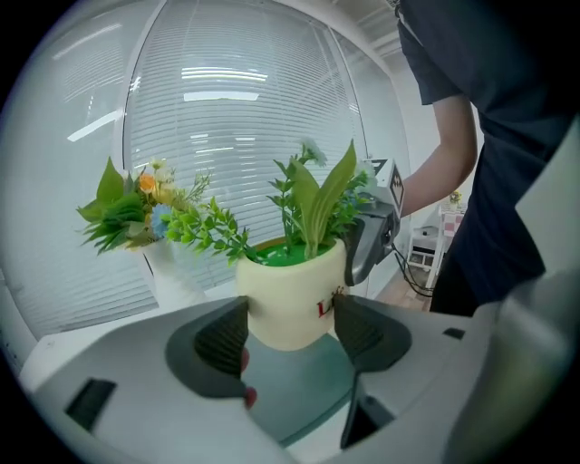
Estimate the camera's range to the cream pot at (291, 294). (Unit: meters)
Close to 0.077 m.
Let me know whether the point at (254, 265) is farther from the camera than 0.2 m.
No.
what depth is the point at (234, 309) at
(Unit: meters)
Looks like 0.067 m.
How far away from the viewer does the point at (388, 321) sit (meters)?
Its depth is about 0.047 m.
